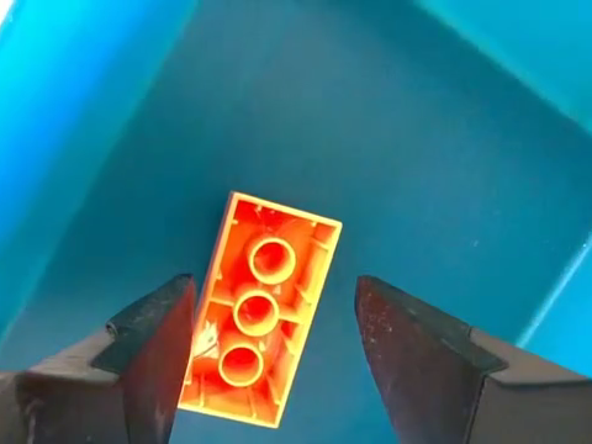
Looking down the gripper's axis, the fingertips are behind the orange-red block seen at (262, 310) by 1 cm.
